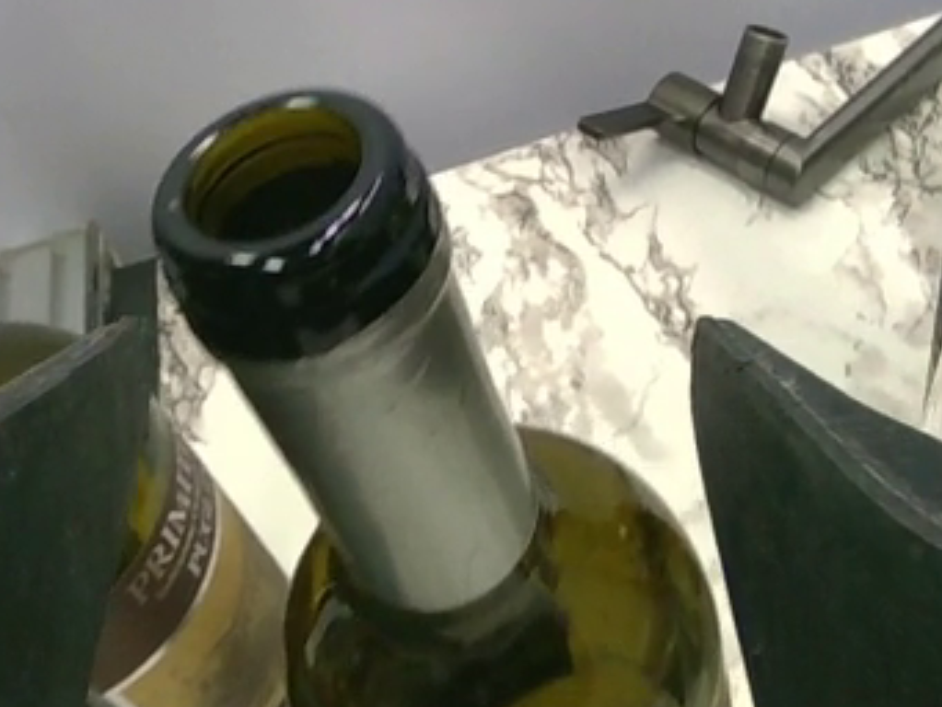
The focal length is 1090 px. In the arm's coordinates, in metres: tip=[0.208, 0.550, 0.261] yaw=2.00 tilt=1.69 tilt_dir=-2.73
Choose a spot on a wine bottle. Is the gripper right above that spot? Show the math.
Wine bottle: pixel (512, 691)
Where the gripper would land: (413, 351)
Gap right in the image ≈ 0.006 m
Gap up in the image ≈ -0.029 m
Image right, in the arm's axes = (cos(yaw), sin(yaw)) = (cos(2.00), sin(2.00)) = (-0.416, 0.909)
Image up, in the arm's axes = (-sin(yaw), cos(yaw)) = (-0.909, -0.416)
Move = gap right · image right + gap up · image up = 0.006 · (-0.416, 0.909) + (-0.029) · (-0.909, -0.416) = (0.024, 0.018) m
New position = tip + move = (0.208, 0.550) + (0.024, 0.018) = (0.232, 0.568) m
Length of the move = √(0.024² + 0.018²) = 0.030 m
Lined up (within 0.02 m)? 0.030 ≥ 0.02, so no
